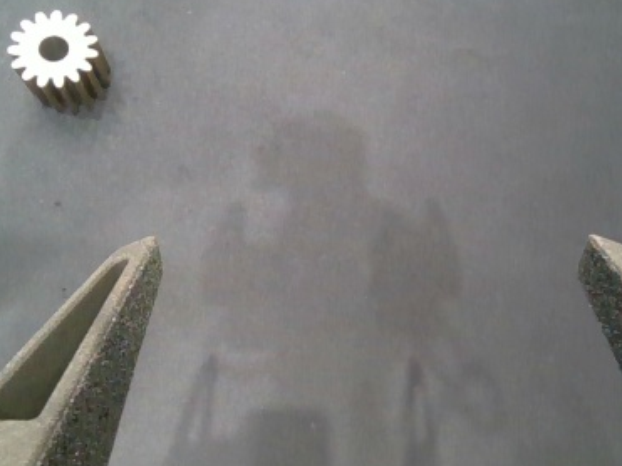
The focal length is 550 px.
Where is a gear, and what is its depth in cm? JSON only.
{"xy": [62, 66], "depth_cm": 26.3}
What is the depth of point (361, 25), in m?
0.312
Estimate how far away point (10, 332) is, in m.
0.259
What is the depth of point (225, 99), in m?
0.295
